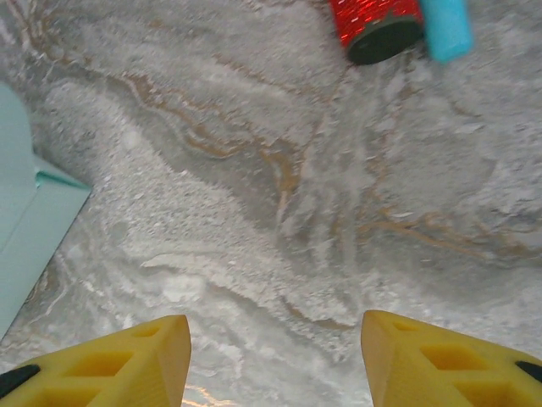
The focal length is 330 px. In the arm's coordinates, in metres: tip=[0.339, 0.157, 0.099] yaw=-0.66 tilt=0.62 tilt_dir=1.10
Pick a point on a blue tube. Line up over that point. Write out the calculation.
Blue tube: pixel (449, 31)
Spot straight below the gripper: (295, 296)
Offset right in the picture ≈ 0.082 m
Offset up in the picture ≈ 0.127 m
Picture right, in the arm's axes = (cos(yaw), sin(yaw)) = (cos(-0.66), sin(-0.66)) = (0.790, -0.613)
Picture up, in the arm's axes = (-sin(yaw), cos(yaw)) = (0.613, 0.790)
Move = offset right × picture right + offset up × picture up = 0.082 × (0.790, -0.613) + 0.127 × (0.613, 0.790) = (0.143, 0.050) m
Goal = tip + move = (0.339, 0.157) + (0.143, 0.050) = (0.482, 0.207) m
Length of the move = √(0.143² + 0.050²) = 0.151 m
Lined up before moving (within 0.02 m)? 0.151 ≥ 0.02, so no
